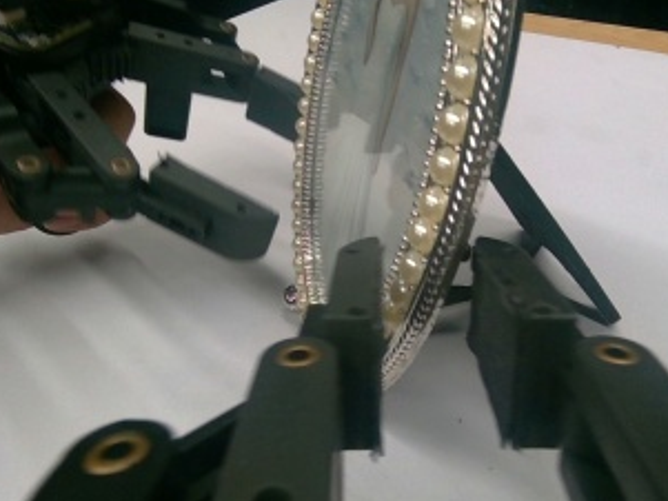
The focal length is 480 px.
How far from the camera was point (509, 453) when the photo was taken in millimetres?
151

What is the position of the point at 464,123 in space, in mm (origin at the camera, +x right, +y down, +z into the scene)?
(23, -22, 83)

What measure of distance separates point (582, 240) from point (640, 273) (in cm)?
2.9

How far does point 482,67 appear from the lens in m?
0.081

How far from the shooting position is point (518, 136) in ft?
0.927

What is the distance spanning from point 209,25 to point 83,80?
61 mm

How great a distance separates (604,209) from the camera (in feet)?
0.732

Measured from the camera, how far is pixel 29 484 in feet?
0.585

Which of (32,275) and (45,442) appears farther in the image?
(32,275)

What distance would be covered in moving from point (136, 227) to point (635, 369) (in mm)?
270

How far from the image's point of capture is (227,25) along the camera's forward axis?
217 millimetres

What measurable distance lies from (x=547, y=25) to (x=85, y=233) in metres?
0.421

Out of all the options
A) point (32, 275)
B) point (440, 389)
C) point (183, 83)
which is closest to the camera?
point (440, 389)

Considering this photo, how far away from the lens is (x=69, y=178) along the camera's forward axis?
16.1 cm

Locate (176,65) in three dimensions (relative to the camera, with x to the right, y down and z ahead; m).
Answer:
(-0.064, -0.076, 0.204)

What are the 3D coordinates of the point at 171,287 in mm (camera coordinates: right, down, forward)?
(-76, 18, 240)

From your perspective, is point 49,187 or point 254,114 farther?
point 254,114

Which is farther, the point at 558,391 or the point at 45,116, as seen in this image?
the point at 45,116

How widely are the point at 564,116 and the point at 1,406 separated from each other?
325mm

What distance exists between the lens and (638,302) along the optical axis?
0.597 feet

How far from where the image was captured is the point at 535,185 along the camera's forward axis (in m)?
0.246

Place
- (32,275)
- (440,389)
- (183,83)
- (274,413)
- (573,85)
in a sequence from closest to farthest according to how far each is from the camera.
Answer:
(274,413) < (440,389) < (183,83) < (32,275) < (573,85)

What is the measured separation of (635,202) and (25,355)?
290 millimetres
